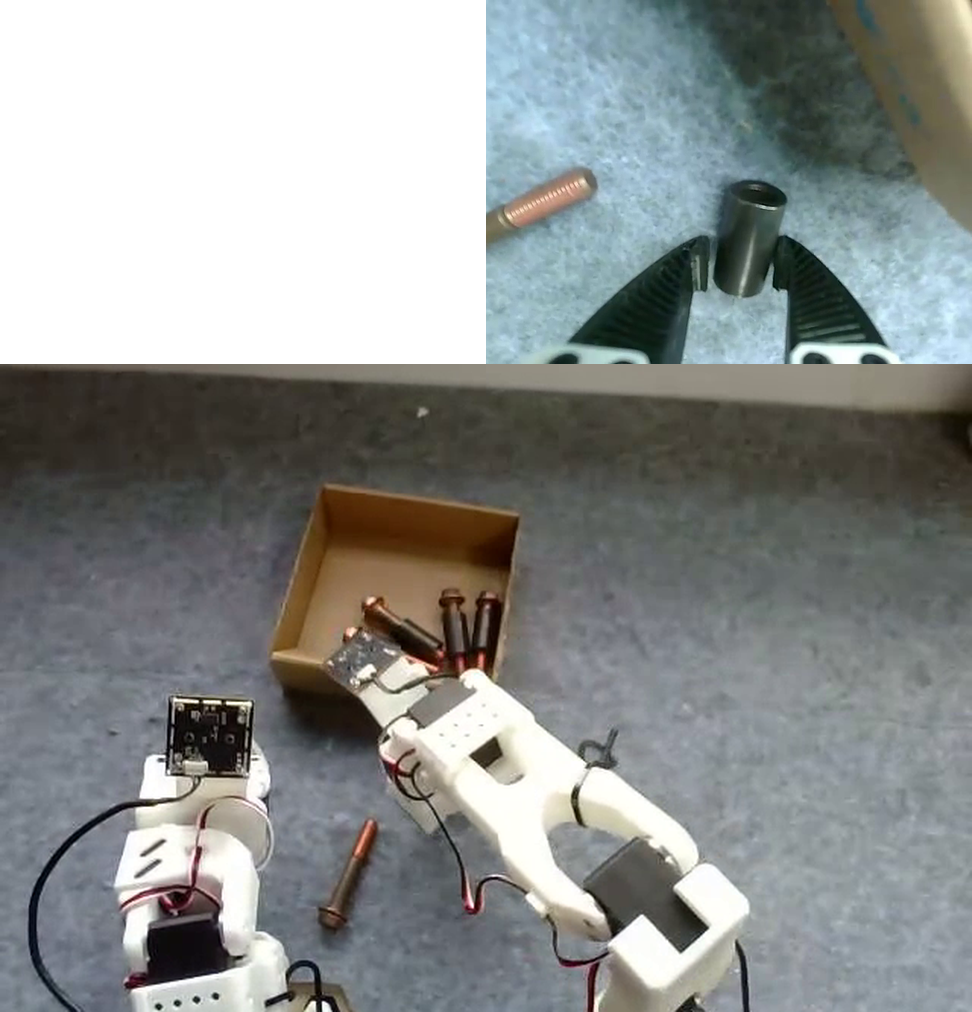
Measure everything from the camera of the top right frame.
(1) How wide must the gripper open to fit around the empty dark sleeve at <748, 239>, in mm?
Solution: 19 millimeters, roughly.
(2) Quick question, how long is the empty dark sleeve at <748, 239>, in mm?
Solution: Roughly 38 millimeters.
